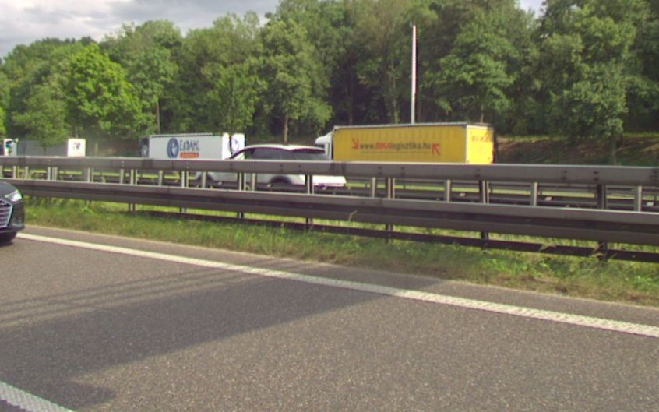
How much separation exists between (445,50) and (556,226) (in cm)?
6217

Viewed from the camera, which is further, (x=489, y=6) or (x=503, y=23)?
(x=489, y=6)

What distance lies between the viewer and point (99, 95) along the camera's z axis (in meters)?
63.9

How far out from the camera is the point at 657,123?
71.8 m

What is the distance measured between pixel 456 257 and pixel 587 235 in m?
1.42

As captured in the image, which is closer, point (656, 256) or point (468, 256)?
point (656, 256)

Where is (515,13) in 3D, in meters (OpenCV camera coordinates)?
(16.14, -16.32, 67.07)

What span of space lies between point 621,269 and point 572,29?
150ft

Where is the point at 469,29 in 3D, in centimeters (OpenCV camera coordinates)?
(1125, -1383, 6219)

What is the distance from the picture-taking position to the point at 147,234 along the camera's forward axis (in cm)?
1150

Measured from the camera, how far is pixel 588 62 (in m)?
49.1

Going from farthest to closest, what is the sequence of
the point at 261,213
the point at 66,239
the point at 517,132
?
the point at 517,132 → the point at 66,239 → the point at 261,213

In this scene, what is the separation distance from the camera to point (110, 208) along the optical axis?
44.6ft

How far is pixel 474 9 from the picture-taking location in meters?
66.3

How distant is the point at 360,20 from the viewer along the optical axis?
253ft

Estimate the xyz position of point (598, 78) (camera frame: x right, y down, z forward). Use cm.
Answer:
(1668, -776, 4839)

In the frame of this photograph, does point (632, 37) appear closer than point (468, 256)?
No

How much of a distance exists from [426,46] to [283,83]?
13.7m

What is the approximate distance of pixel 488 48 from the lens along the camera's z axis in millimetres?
60453

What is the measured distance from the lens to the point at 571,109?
159 feet

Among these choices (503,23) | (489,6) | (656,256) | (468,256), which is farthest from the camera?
(489,6)

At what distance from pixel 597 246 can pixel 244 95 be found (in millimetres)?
42865

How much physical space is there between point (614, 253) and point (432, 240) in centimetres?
208
